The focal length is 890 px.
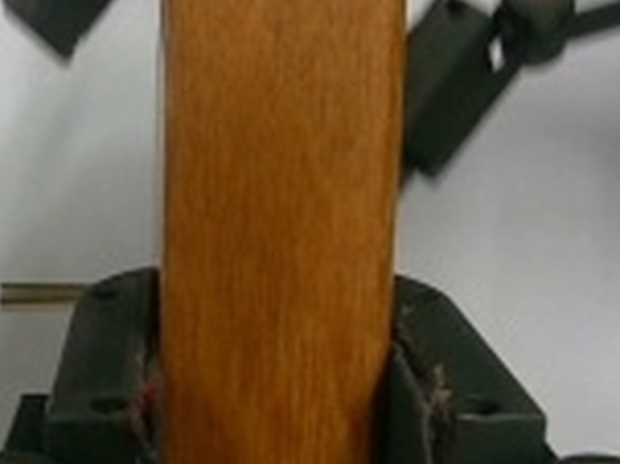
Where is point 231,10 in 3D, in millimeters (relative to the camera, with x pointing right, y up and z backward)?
(-8, 22, -90)

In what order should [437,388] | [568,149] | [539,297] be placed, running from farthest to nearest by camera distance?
[568,149] > [539,297] > [437,388]

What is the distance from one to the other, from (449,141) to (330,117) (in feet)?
0.210

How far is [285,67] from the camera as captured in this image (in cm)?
9.0

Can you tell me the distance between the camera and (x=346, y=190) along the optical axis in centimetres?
9.0

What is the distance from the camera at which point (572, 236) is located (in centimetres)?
31.7

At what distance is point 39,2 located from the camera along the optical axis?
0.155m

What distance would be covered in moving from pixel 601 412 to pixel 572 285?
0.045m

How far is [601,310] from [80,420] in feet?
0.830

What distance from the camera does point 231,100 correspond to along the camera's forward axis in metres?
0.089

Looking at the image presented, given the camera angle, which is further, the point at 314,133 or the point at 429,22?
the point at 429,22

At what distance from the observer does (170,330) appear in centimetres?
8.9

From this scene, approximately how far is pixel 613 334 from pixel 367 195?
0.740 ft

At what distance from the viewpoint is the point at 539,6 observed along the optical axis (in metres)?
0.143

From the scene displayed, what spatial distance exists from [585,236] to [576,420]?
0.070m

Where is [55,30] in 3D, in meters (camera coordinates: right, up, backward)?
(-0.045, 0.036, -0.157)

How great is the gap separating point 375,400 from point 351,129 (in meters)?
0.027

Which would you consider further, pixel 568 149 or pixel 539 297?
pixel 568 149

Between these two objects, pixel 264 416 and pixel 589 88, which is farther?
pixel 589 88

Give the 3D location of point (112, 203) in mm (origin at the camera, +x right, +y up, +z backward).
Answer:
(-68, 10, -303)

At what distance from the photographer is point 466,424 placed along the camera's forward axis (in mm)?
78

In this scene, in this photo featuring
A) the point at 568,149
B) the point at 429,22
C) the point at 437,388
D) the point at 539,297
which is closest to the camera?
the point at 437,388

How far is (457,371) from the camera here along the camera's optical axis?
0.285 ft
